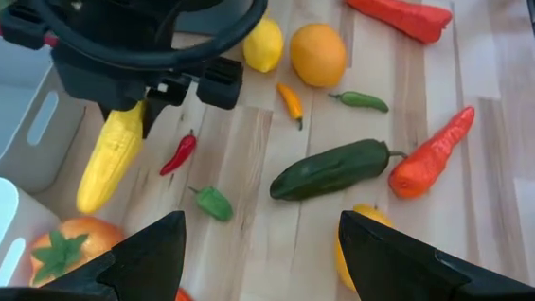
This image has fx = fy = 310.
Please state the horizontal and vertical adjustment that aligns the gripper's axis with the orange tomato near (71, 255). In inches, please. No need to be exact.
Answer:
5 inches to the left, 3 inches down
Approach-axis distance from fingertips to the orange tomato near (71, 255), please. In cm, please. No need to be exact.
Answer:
~10 centimetres
